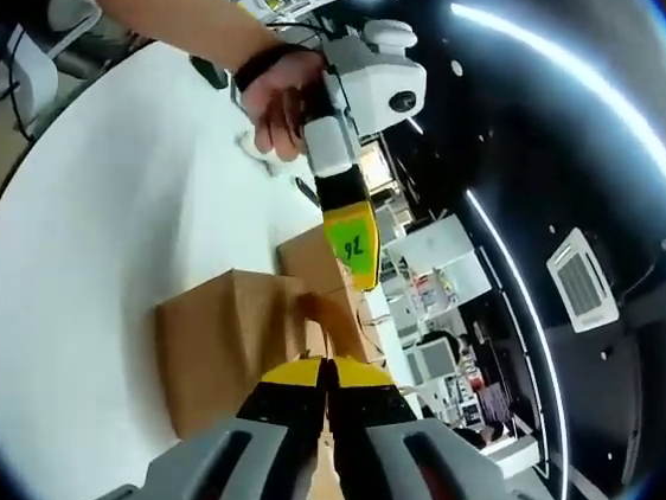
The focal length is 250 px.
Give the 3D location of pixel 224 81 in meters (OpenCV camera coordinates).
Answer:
(-0.206, -0.321, 0.365)

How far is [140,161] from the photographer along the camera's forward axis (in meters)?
0.166

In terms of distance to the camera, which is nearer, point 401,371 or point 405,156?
point 401,371

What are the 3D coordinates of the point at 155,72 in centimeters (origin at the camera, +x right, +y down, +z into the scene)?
(-23.3, -23.2, 20.3)

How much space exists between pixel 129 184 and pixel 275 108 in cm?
13.9

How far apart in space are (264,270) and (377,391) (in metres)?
0.251

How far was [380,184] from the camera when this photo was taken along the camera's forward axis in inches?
196.80

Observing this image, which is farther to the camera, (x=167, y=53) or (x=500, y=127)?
(x=500, y=127)

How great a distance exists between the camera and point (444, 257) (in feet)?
14.736

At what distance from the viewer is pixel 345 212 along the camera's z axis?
0.441 feet

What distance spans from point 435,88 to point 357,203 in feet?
13.456

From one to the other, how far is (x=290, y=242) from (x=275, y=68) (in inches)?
9.48

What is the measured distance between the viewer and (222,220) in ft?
0.867

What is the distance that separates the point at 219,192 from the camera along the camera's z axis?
27.9cm

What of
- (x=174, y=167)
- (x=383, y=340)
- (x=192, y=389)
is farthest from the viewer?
(x=383, y=340)

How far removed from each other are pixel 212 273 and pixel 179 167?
119 mm

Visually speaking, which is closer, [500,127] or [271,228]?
[271,228]

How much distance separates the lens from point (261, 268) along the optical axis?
0.992 ft

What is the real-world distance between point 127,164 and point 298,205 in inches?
15.72

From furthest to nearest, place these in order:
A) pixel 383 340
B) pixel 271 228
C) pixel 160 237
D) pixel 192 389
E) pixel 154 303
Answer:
pixel 383 340 → pixel 271 228 → pixel 160 237 → pixel 154 303 → pixel 192 389

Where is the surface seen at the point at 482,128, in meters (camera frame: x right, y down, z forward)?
(1.946, -1.541, 2.527)

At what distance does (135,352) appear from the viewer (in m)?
0.111

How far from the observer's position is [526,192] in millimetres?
2249
